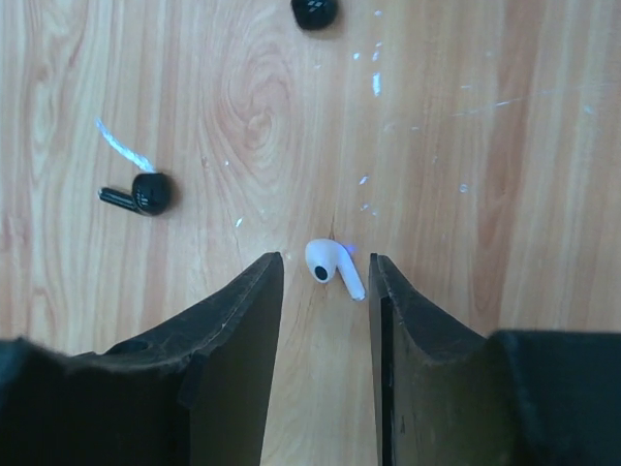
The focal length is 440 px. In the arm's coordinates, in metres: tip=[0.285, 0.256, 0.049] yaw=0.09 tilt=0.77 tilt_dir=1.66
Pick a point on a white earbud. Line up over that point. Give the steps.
White earbud: pixel (328, 256)
Going straight down, the gripper lands at: (323, 250)
Gap right in the image: about 0.003 m
Gap up in the image: about -0.003 m
Image right, in the arm's axes = (cos(yaw), sin(yaw)) = (cos(0.09), sin(0.09)) = (0.996, 0.090)
Image up, in the arm's axes = (-sin(yaw), cos(yaw)) = (-0.090, 0.996)
Move = gap right * image right + gap up * image up = 0.003 * (0.996, 0.090) + (-0.003) * (-0.090, 0.996) = (0.003, -0.003) m
New position = tip + move = (0.285, 0.256) + (0.003, -0.003) = (0.288, 0.253) m
Distance to move = sqrt(0.003^2 + (-0.003)^2) = 0.004 m
Lined up before moving (within 0.02 m)? 0.004 < 0.02, so yes
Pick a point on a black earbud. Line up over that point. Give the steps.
Black earbud: pixel (315, 1)
Going straight down, the gripper lands at: (323, 250)
Gap right in the image: about -0.002 m
Gap up in the image: about 0.095 m
Image right, in the arm's axes = (cos(yaw), sin(yaw)) = (cos(0.09), sin(0.09)) = (0.996, 0.090)
Image up, in the arm's axes = (-sin(yaw), cos(yaw)) = (-0.090, 0.996)
Move = gap right * image right + gap up * image up = -0.002 * (0.996, 0.090) + 0.095 * (-0.090, 0.996) = (-0.011, 0.094) m
New position = tip + move = (0.285, 0.256) + (-0.011, 0.094) = (0.274, 0.350) m
Distance to move = sqrt((-0.011)^2 + 0.094^2) = 0.095 m
Lined up before moving (within 0.02 m)? 0.095 >= 0.02, so no
